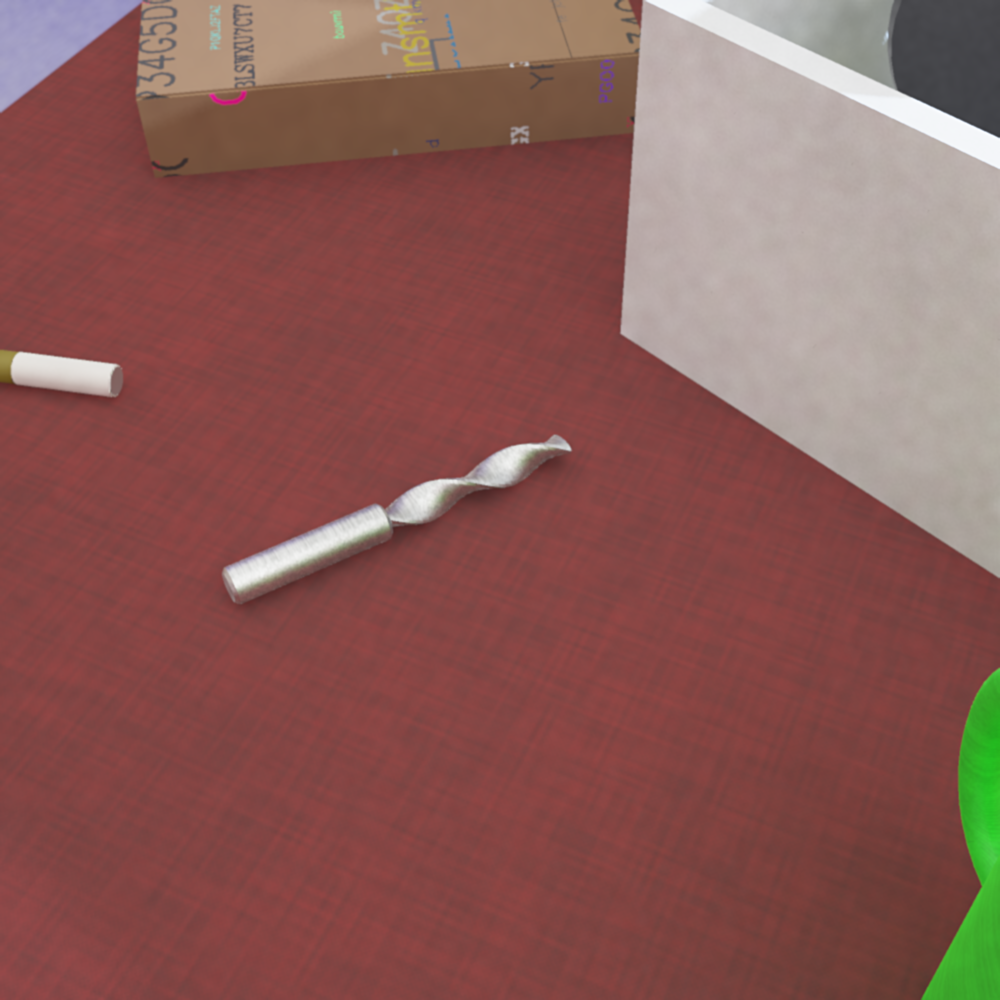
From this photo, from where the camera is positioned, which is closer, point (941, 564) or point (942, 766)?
point (942, 766)

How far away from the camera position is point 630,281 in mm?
443

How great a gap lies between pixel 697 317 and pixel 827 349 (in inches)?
1.96

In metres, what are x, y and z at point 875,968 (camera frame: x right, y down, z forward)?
(0.086, 0.107, 0.313)

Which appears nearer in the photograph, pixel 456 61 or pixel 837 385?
pixel 837 385

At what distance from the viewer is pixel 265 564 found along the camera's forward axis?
1.253 feet

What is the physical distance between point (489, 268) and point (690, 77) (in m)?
0.129

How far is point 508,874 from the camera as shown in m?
0.330

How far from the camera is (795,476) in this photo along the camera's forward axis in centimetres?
41.6

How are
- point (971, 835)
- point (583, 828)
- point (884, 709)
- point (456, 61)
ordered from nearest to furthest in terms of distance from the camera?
point (971, 835) → point (583, 828) → point (884, 709) → point (456, 61)

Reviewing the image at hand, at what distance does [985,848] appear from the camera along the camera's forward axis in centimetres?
30.1

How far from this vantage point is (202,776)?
35.0cm

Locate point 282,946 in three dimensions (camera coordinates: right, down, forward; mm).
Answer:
(-51, 104, 319)

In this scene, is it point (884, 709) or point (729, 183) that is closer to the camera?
point (884, 709)

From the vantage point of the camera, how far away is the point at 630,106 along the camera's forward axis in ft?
1.747

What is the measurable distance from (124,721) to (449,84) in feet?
0.905

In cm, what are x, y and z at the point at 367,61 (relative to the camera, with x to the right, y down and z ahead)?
(-5.0, -16.5, 51.5)

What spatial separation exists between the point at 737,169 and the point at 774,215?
17 millimetres

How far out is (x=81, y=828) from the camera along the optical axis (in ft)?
1.116

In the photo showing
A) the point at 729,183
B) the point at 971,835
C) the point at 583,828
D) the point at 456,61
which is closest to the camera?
the point at 971,835

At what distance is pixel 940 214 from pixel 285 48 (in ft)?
0.934

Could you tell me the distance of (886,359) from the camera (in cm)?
37.6

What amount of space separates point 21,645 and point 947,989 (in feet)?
0.834
